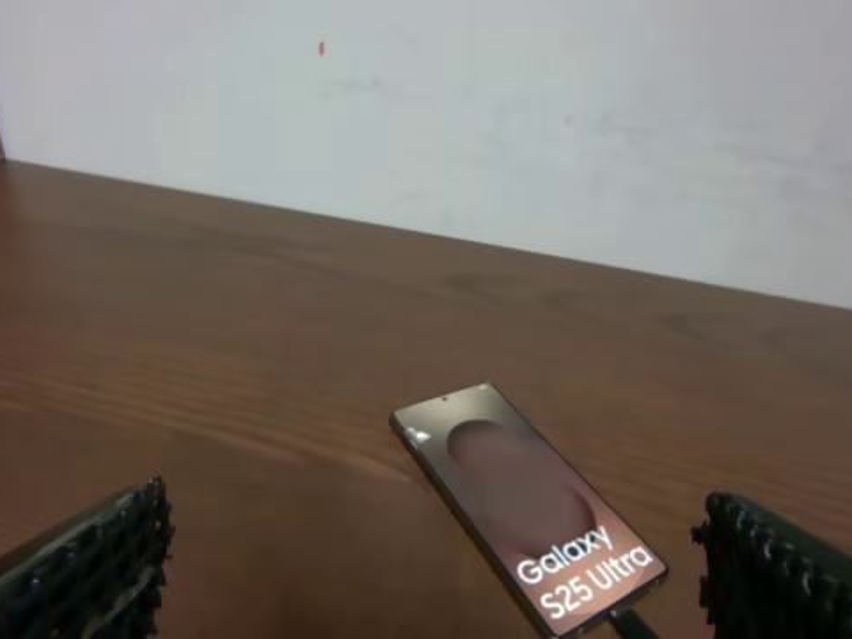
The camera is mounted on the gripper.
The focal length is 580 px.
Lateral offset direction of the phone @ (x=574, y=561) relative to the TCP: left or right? Right, judging by the image.
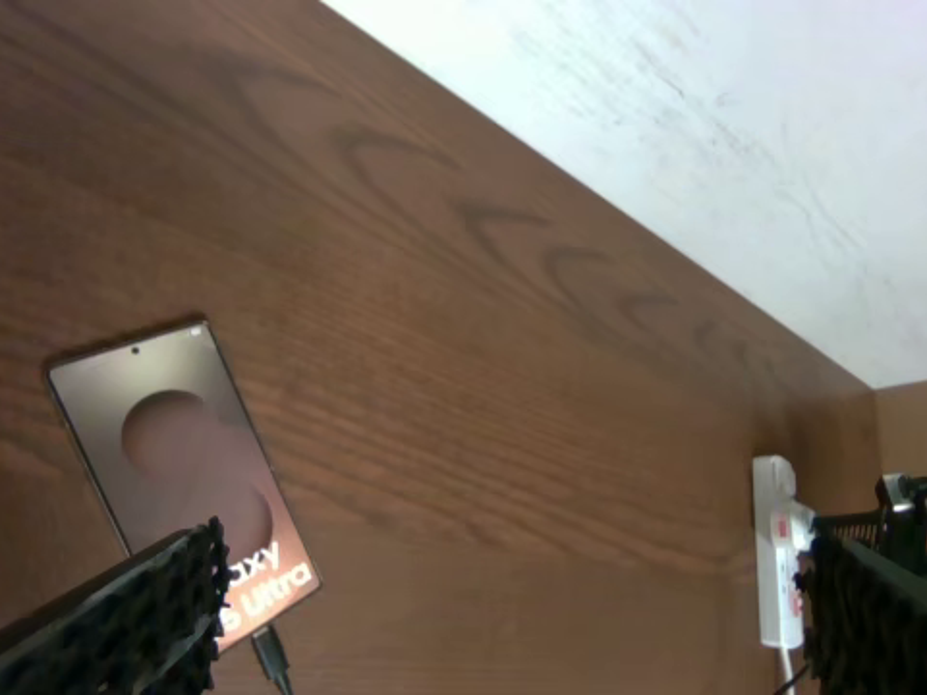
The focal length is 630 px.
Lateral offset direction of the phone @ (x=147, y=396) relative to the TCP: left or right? Left, judging by the image.
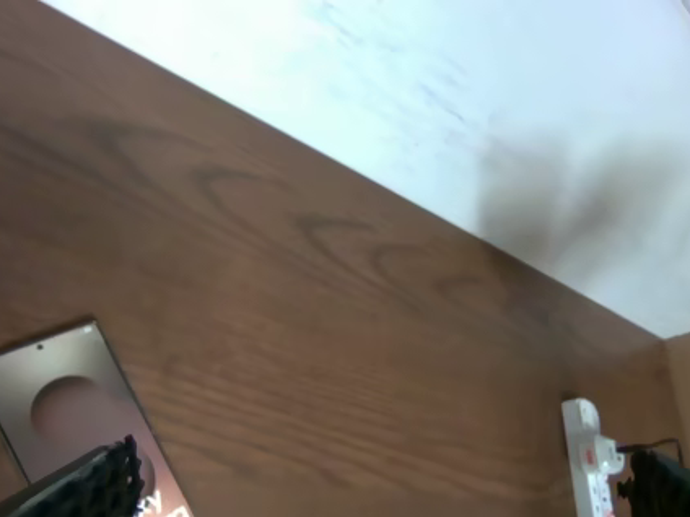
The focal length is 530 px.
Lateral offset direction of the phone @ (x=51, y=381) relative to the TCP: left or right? Left, judging by the image.
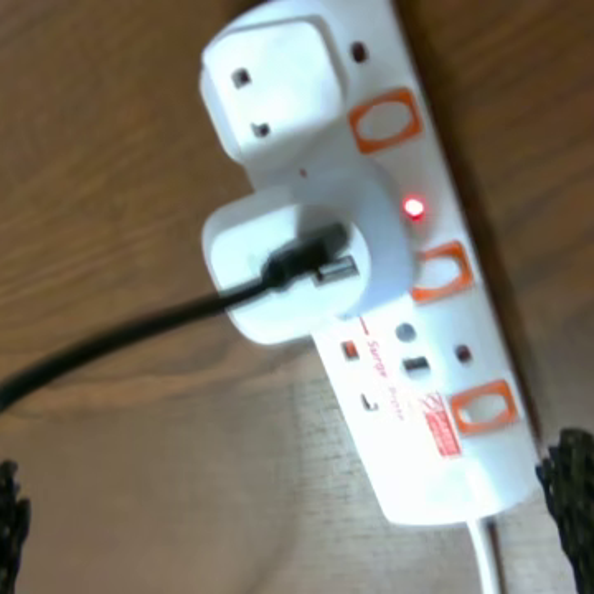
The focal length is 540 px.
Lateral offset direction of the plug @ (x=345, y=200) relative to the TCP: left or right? Right, judging by the image.
